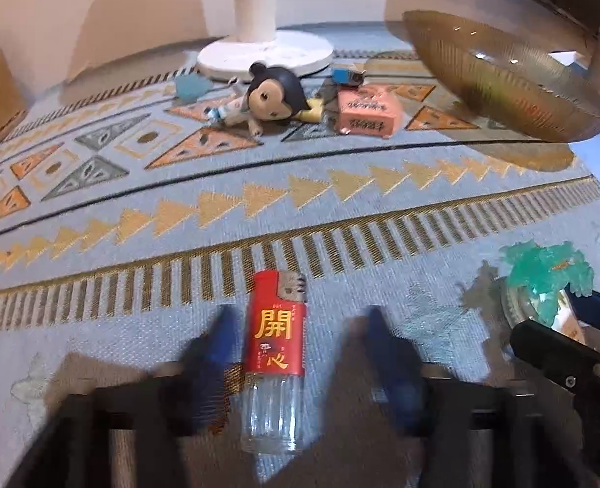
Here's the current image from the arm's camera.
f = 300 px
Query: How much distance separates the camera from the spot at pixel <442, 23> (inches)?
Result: About 10.8 inches.
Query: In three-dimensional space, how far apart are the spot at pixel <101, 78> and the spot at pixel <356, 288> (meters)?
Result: That's roughly 0.426 meters.
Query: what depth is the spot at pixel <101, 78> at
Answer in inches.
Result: Depth: 12.0 inches.
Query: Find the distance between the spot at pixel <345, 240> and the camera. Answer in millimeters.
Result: That's 152 millimeters.
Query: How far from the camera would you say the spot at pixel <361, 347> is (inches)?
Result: Its depth is about 4.7 inches.
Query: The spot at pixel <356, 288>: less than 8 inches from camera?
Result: yes
